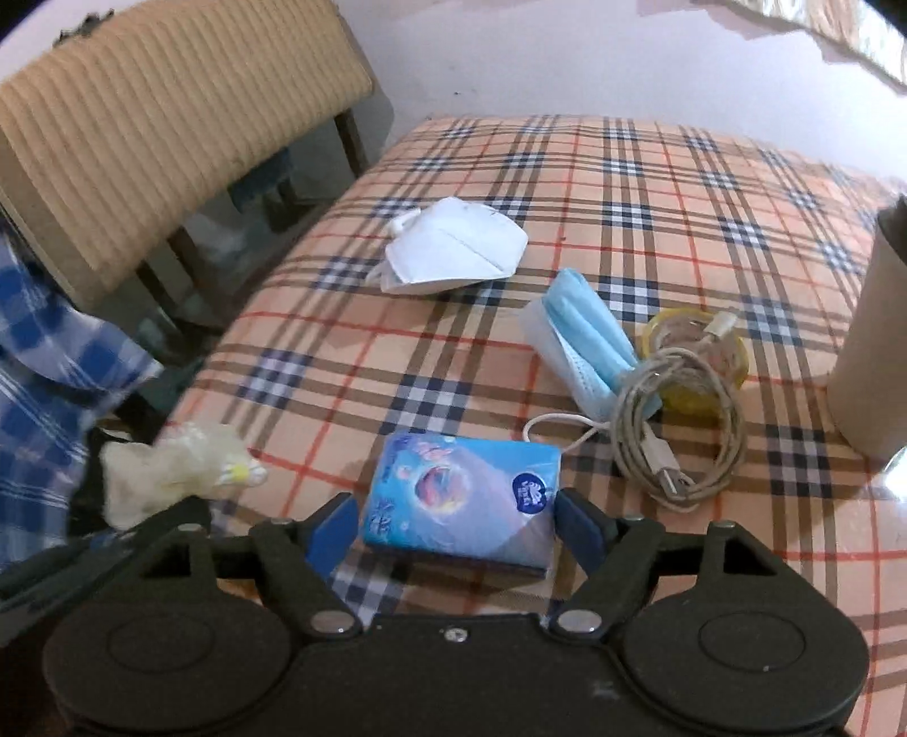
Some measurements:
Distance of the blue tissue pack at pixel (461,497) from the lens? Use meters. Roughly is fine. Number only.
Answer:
0.13
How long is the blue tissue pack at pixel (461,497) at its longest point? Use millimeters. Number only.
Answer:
57
